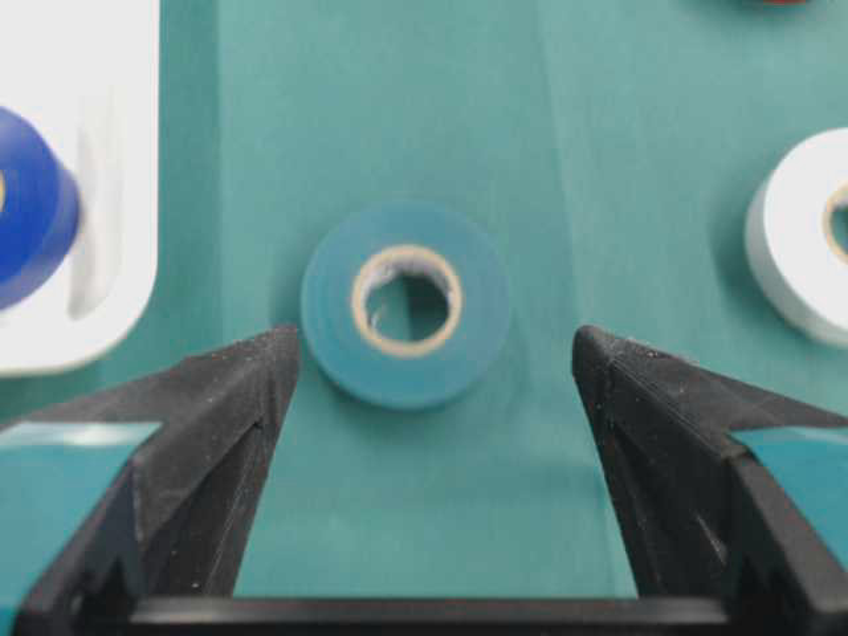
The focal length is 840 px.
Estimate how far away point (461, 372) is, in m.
0.279
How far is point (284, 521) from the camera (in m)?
0.281
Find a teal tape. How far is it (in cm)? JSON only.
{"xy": [407, 302], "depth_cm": 30.3}
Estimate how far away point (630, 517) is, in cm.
13.3
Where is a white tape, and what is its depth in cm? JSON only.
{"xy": [802, 239], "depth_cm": 29.4}
